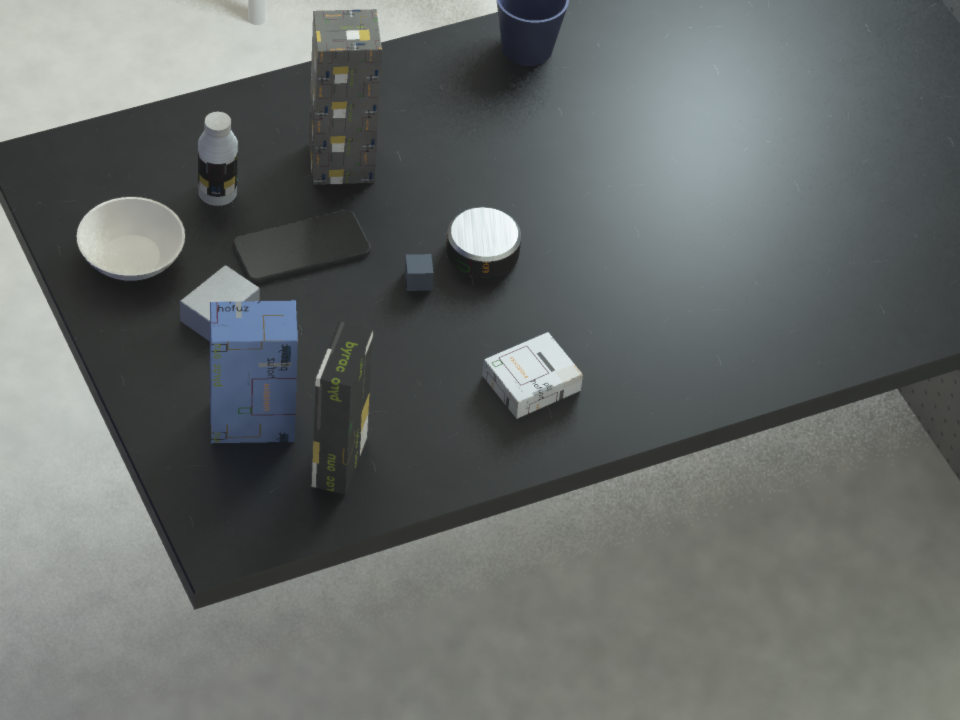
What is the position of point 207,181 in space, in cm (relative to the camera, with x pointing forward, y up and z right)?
(376.4, 20.6, -31.5)

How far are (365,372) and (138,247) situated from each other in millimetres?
412

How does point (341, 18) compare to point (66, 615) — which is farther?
point (66, 615)

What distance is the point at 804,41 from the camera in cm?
403.7

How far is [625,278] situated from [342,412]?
1.584ft

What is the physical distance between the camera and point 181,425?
3570 mm

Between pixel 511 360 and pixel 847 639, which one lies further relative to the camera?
pixel 847 639

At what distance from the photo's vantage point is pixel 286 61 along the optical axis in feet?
16.029

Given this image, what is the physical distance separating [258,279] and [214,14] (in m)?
1.316

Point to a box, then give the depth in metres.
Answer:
(253, 371), 3.470 metres

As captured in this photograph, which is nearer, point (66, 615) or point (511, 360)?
point (511, 360)

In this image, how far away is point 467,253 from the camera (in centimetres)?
371.9

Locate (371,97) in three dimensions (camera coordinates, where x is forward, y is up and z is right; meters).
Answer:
(3.723, 0.300, -0.124)

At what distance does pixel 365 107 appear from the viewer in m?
3.734

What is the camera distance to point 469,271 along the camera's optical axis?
3.734 metres

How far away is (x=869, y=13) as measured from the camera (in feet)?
13.379

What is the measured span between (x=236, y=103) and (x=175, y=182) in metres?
0.150

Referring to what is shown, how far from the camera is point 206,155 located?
3733 millimetres
